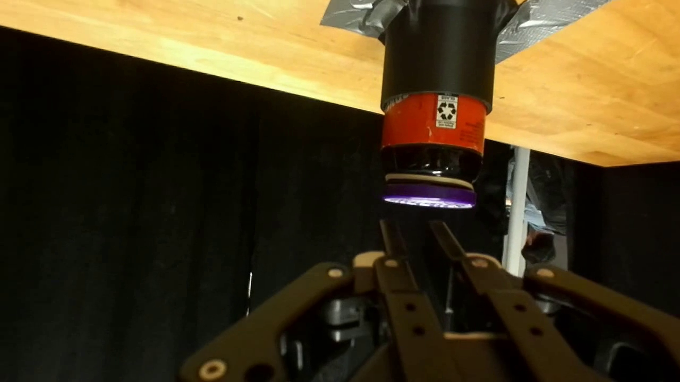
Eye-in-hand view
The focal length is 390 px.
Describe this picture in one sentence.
An open two-fingered gripper is near a red and black container with a purple lid, which sits in a black cylindrical holder fixed with silver tape to a light wooden surface, against a dark background.
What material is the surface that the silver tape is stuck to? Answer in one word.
Wood
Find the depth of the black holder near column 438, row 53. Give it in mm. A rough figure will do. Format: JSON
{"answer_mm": 243}
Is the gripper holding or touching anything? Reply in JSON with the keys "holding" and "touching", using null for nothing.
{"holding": null, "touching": null}
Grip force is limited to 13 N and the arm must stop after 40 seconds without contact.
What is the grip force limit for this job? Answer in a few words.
13 N
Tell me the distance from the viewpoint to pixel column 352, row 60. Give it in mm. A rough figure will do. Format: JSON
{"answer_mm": 372}
